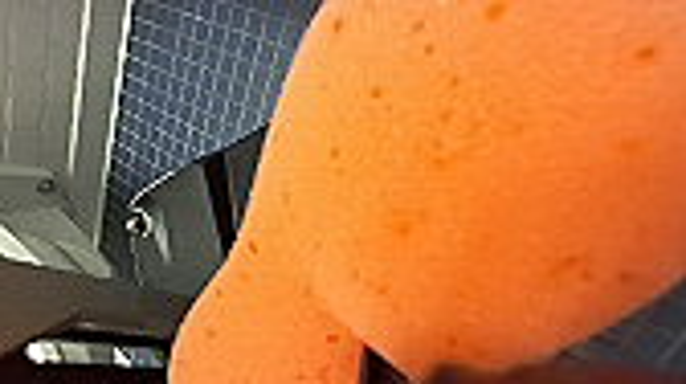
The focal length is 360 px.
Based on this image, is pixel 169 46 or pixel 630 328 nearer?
pixel 630 328

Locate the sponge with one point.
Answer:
[459,185]

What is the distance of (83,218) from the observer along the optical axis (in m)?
1.14

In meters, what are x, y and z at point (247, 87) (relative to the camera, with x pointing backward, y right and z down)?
(-0.837, -0.202, -0.252)

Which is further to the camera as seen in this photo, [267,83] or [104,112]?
[104,112]

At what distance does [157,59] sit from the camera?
964 millimetres

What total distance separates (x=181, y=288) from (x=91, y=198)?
760mm

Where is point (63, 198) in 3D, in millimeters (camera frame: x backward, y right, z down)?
(-1052, -802, 9)

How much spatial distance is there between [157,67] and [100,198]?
49.2 cm

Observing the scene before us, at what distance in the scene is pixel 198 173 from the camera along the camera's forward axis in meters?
0.55

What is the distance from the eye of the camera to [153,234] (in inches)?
24.43

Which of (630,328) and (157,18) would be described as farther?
(157,18)

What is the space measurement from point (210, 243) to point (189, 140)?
0.49 m

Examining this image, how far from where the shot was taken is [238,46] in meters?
0.83

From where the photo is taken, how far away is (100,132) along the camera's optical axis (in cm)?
107.3

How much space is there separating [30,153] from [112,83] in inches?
11.26

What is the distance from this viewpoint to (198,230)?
0.57m

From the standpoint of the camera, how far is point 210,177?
0.56 meters
